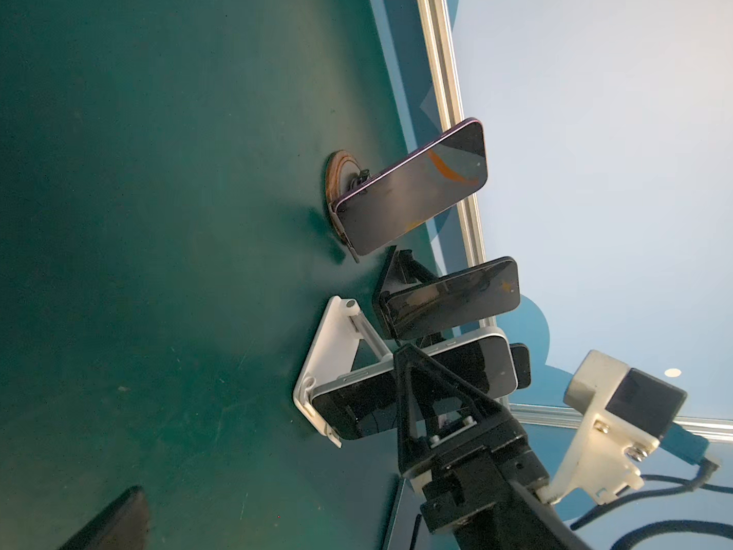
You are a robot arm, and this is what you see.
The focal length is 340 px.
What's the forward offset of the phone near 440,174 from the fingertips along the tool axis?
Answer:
25.4 cm
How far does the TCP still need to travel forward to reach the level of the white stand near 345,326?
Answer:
20.9 cm
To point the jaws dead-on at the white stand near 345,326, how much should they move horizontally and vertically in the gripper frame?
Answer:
right: 2.0 cm, then down: 8.8 cm
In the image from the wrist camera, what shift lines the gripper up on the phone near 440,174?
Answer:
right: 10.5 cm, then up: 3.3 cm
